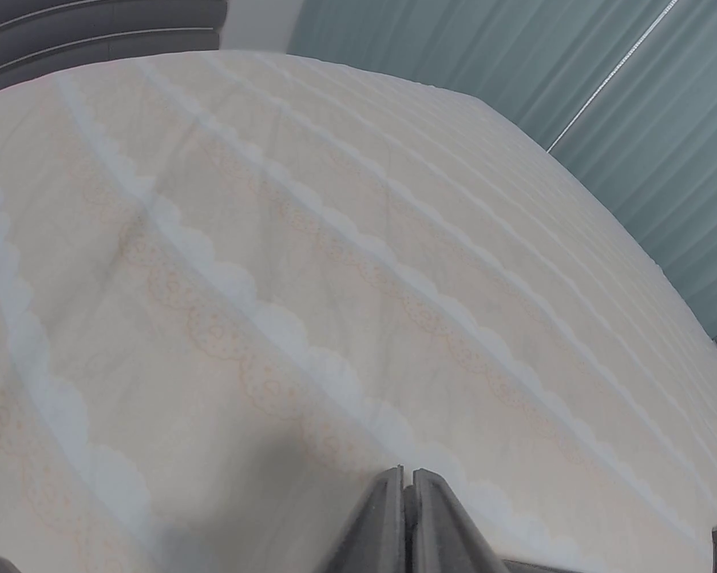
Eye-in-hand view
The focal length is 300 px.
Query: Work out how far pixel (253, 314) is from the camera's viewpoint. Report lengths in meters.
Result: about 0.117 m
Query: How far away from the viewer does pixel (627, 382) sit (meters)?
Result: about 0.186 m
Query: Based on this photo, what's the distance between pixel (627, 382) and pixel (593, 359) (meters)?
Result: about 0.056 m
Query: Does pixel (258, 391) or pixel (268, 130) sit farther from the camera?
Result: pixel (268, 130)
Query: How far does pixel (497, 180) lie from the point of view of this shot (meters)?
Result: about 0.348 m
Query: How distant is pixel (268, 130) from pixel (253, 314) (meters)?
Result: about 0.166 m
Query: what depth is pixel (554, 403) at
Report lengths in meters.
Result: about 0.141 m
